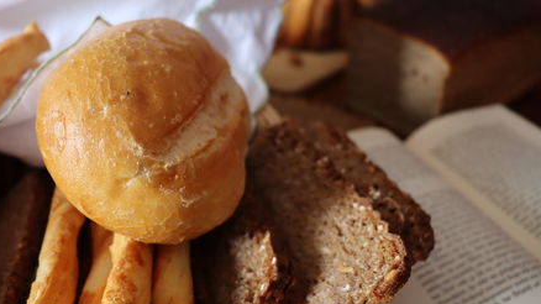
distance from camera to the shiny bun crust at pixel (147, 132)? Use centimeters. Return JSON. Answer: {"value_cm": 32}
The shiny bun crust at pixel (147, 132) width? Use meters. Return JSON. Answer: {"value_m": 0.09}
